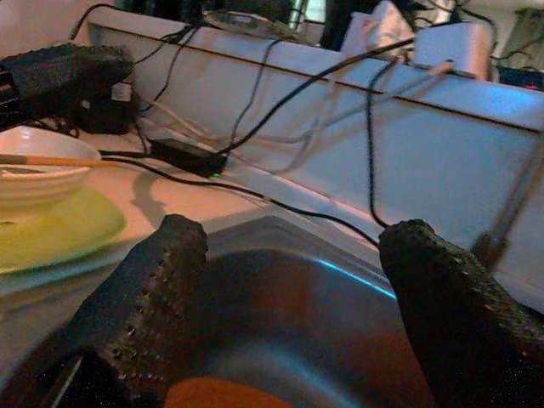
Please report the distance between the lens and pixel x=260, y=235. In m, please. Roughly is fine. 0.44 metres
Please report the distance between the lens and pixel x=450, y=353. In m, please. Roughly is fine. 0.07 metres
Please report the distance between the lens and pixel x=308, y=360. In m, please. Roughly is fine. 0.43 metres
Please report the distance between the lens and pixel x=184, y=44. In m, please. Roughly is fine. 0.61 metres
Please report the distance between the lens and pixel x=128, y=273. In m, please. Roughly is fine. 0.07 metres
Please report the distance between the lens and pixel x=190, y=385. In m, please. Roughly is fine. 0.39 metres
